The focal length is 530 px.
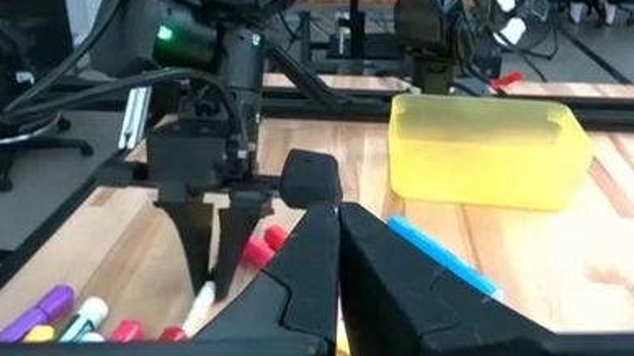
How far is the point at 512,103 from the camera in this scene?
0.593 metres

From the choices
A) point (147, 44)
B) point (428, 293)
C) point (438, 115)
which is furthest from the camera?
point (438, 115)

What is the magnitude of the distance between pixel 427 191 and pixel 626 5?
15.688 feet

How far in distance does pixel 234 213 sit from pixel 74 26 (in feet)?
11.976

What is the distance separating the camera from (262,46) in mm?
392

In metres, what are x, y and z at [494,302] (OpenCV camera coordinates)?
(0.022, 0.015, 0.068)

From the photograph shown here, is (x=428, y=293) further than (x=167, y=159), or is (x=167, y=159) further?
(x=167, y=159)

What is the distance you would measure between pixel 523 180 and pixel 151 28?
35.6 cm

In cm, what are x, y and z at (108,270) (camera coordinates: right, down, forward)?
(-17.1, 7.6, 43.7)

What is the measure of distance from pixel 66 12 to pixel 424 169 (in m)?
3.672

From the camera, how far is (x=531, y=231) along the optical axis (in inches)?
19.20

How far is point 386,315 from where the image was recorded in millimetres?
73

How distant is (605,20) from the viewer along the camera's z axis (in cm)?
434.4

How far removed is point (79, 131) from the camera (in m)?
2.684

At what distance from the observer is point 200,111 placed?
1.231 feet

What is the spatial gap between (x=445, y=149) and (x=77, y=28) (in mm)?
3615

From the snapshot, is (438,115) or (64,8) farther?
(64,8)

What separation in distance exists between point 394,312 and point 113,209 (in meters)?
0.494

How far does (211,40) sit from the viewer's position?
363 mm

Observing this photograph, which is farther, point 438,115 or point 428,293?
point 438,115

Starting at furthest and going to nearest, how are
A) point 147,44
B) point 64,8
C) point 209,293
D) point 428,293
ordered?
point 64,8, point 209,293, point 147,44, point 428,293

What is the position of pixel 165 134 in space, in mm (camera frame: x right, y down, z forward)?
(-99, -29, 346)

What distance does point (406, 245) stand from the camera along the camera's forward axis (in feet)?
0.282
